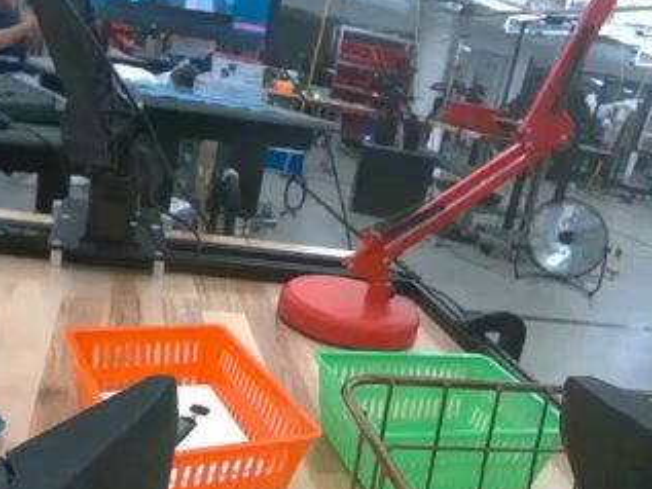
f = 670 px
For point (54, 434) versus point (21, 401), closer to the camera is point (54, 434).
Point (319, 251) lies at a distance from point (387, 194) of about 3745mm.
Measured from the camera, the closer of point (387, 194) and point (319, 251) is point (319, 251).
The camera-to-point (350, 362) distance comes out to 477mm.
